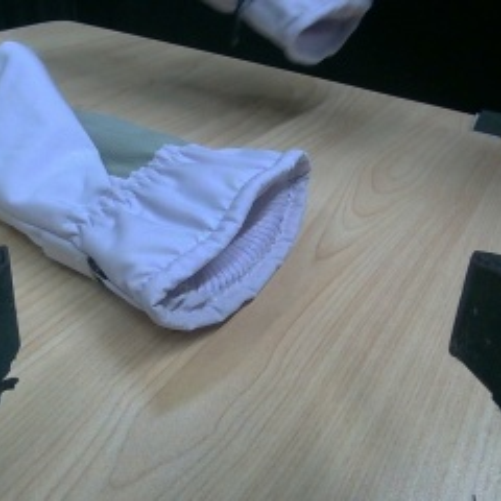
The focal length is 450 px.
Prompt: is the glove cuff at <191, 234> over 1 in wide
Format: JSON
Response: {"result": true}

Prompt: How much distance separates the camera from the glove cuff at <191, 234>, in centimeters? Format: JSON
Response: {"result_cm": 16.3}

